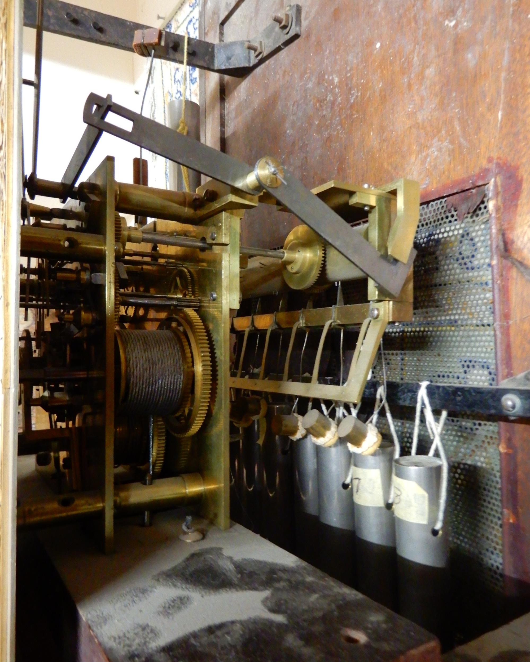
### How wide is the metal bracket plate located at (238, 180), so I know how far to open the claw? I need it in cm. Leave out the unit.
2.9

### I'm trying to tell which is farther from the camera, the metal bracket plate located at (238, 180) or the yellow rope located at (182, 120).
yellow rope

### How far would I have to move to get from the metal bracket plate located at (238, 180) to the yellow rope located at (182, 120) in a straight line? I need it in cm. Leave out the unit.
29.9

